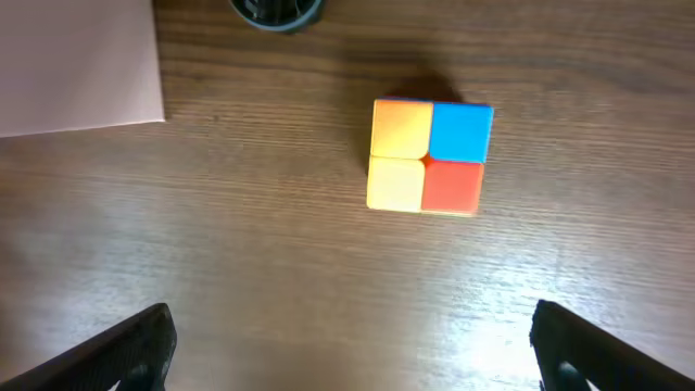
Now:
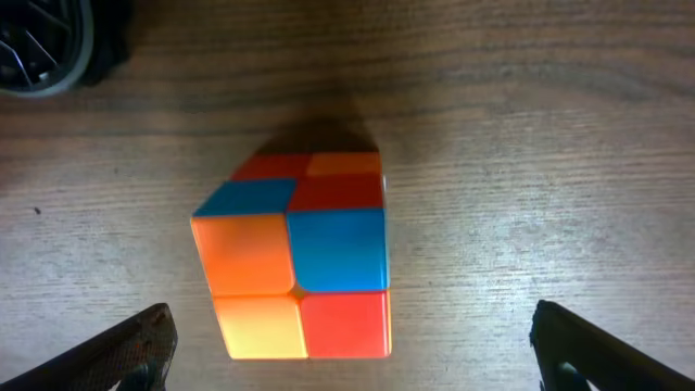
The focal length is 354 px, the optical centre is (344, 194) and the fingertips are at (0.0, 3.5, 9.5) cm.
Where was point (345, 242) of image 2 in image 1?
[465, 126]
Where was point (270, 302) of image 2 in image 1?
[408, 164]
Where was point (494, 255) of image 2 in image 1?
[534, 194]
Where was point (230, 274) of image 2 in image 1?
[389, 141]
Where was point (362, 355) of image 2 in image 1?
[456, 210]
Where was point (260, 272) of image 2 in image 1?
[408, 141]
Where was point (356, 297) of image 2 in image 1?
[463, 166]
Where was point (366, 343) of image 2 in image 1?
[461, 201]
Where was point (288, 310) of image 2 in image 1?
[418, 171]
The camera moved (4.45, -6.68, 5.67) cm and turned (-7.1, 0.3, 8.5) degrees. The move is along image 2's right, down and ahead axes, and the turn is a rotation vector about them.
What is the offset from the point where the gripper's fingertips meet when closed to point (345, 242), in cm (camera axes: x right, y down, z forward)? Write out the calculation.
Match in image 1: (465, 126)
Lens distortion: small
Corrected for the turn = (465, 126) rotated by (7.1, -0.3, -8.5) degrees = (452, 62)
Parallax in y = 62 - 242 = -180 px
Pixels from centre = 62 - 194 = -132 px
Depth = (focal length * move down - pixels from centre * move ahead) / parallax = (354 * (-6.68) - (-132) * 5.67) / (-180) = (-2364.72 - (-748.44)) / (-180) = -1616.28 / (-180) = 9.0 cm
Right of the camera = (x - centre x) * depth / focal length = (345 - 344) * 9.0 / 354 = 0.0 cm
Down from the camera = (y - centre y) * depth / focal length = (242 - 194) * 9.0 / 354 = 1.2 cm
From the fingertips = (right, down, depth) - fingertips = (0.0, 1.2, 9.0) - (0.0, 3.5, 9.5) = (0.0, -2.3, -0.5) cm
Between the fingers? no
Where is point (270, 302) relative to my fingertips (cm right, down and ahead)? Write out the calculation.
Match in image 1: (408, 164)
Lens distortion: small
Corrected for the turn = (408, 164) rotated by (7.1, -0.3, -8.5) degrees = (399, 110)
Parallax in y = 110 - 302 = -192 px
Pixels from centre = 110 - 194 = -84 px
Depth = (focal length * move down - pixels from centre * move ahead) / parallax = (354 * (-6.68) - (-84) * 5.67) / (-192) = (-2364.72 - (-476.28)) / (-192) = -1888.44 / (-192) = 9.8 cm
Right of the camera = (x - centre x) * depth / focal length = (270 - 344) * 9.8 / 354 = -2.0 cm
Down from the camera = (y - centre y) * depth / focal length = (302 - 194) * 9.8 / 354 = 3.0 cm
From the fingertips = (right, down, depth) - fingertips = (-2.0, 3.0, 9.8) - (0.0, 3.5, 9.5) = (-2.0, -0.5, 0.3) cm
Between the fingers? maybe
